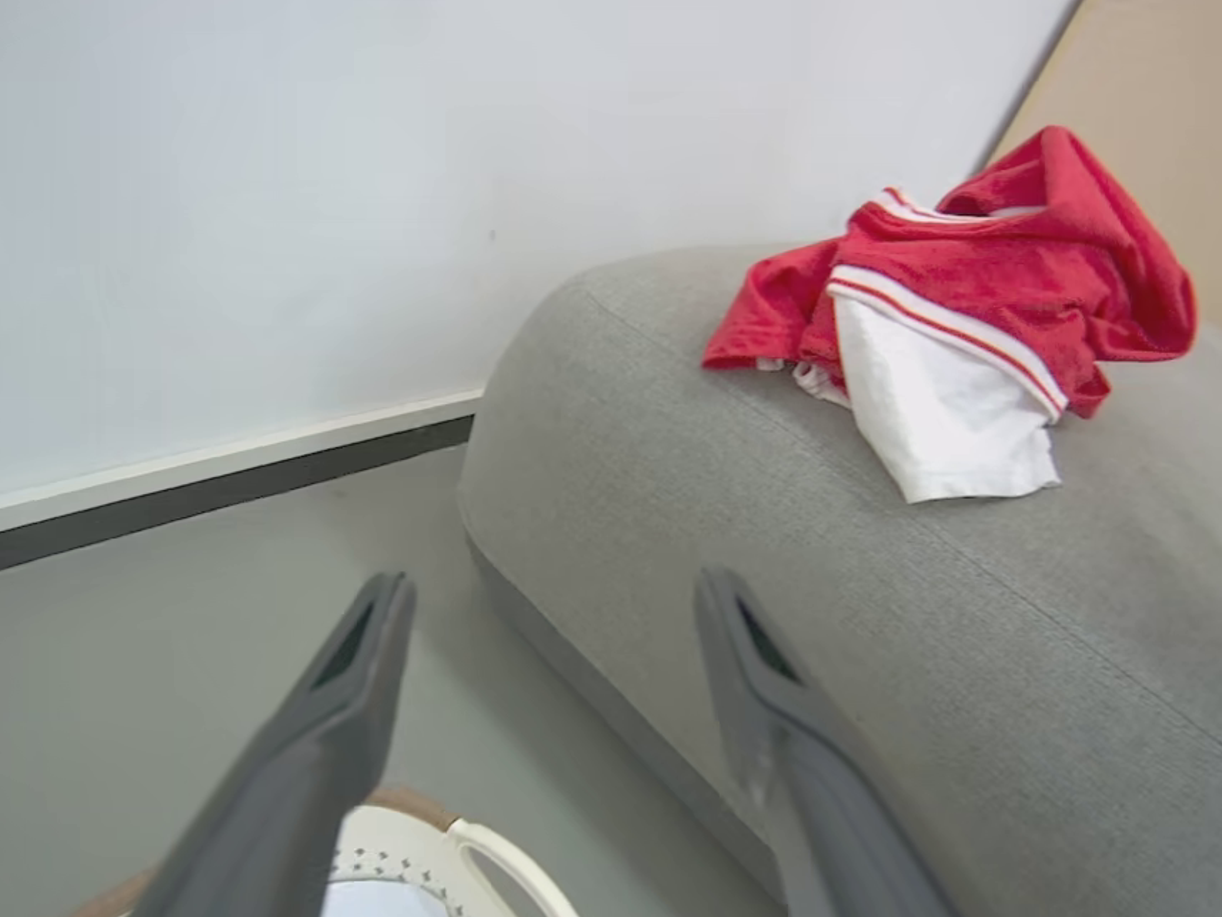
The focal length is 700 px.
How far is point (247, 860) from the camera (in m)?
0.06
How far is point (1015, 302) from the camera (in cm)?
35.0
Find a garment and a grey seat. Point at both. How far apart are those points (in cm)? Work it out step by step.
Garment: pixel (965, 302), depth ≈ 36.1 cm
Grey seat: pixel (1079, 644), depth ≈ 31.7 cm
Difference across the image ≈ 17.6 cm
Depth difference = 36.1 - 31.7 = 4.4 cm
Straight-line distance = √(difference across the image² + depth difference²) = √(17.6² + 4.4²) = 18.1 cm
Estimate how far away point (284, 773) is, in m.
0.07
